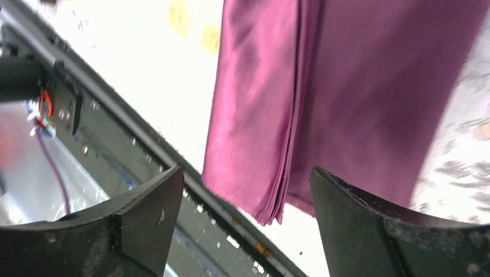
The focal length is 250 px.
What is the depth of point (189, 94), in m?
0.232
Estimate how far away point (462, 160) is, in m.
0.141
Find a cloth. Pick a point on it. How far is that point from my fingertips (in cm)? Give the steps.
Where the fingertips would meet: at (246, 172), depth ≈ 14.9 cm
Cloth: at (339, 68), depth ≈ 16.1 cm
Forward = object depth - fingertip depth = 16.1 - 14.9 = 1.2 cm
Right of the fingertips ≈ 6.0 cm
Down from the fingertips ≈ -6.5 cm
Distance = √(forward² + right² + down²) = √(1.2² + 6.0² + (-6.5)²) = 8.9 cm
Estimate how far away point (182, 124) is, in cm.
24.7
